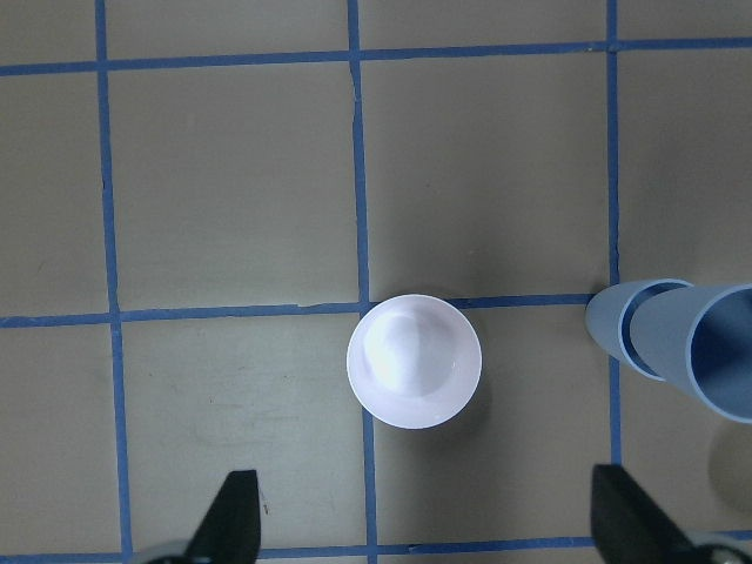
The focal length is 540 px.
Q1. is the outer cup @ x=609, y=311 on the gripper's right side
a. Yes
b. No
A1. a. Yes

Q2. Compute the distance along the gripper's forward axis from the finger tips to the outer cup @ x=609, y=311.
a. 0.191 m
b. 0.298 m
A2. b. 0.298 m

